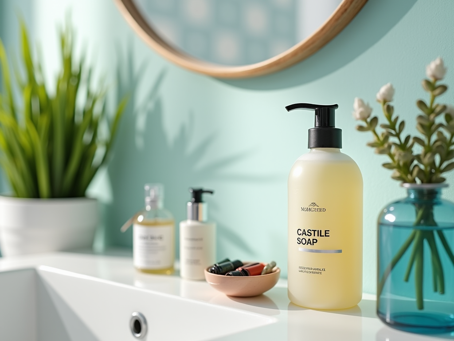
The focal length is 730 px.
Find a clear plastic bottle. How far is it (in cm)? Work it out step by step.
Pixel: (154, 234)
Opposite edges: (153, 184), (154, 272)
Size in pixels = √((154 − 153)² + (272 − 184)²) = 88 px
True size ≈ 12.0 cm
Depth = focal length × true size ÷ size in pixels = 730 × 12.0 ÷ 88 = 99.5 cm
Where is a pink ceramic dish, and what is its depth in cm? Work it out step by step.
Pixel: (243, 283)
Opposite edges: (208, 282), (276, 282)
Size in pixels = 276 − 208 = 68 px
True size ≈ 7.8 cm
Depth = focal length × true size ÷ size in pixels = 730 × 7.8 ÷ 68 = 83.7 cm
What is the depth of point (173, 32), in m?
1.095
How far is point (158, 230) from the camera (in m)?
0.983
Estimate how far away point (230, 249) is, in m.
1.032
